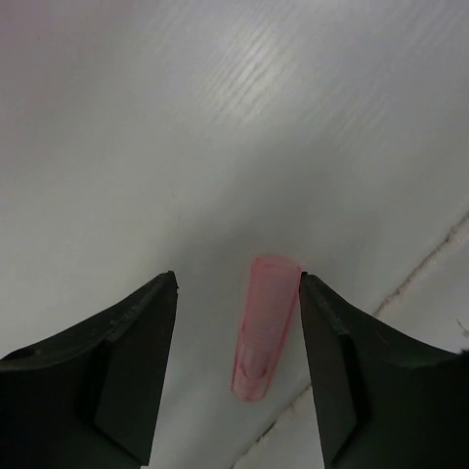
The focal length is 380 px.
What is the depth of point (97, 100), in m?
0.18
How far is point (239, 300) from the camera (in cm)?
20.5
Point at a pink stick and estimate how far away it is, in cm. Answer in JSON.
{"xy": [265, 327], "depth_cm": 20.1}
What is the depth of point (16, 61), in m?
0.18
